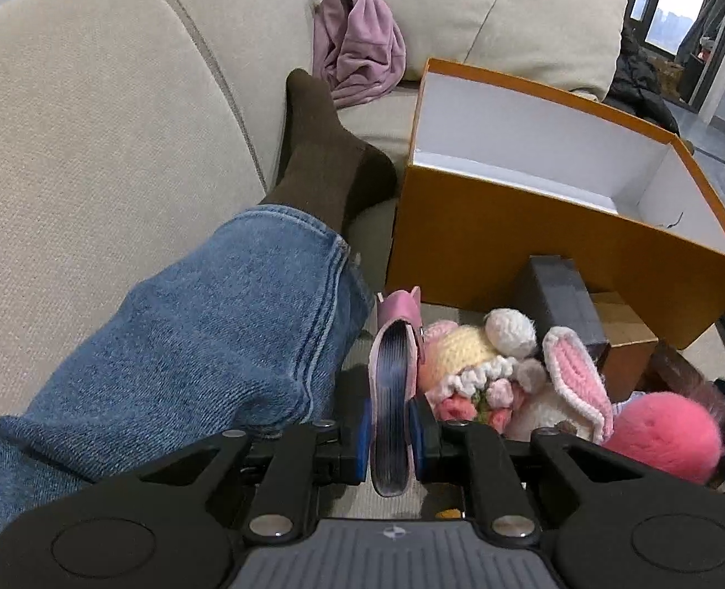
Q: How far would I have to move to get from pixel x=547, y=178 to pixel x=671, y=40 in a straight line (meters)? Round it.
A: About 3.75 m
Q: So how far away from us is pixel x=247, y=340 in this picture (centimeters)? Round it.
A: About 18 cm
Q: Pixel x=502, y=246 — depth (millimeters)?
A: About 254 mm
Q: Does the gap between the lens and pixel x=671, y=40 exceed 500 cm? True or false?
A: False
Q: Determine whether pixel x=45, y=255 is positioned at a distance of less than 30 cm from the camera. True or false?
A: True
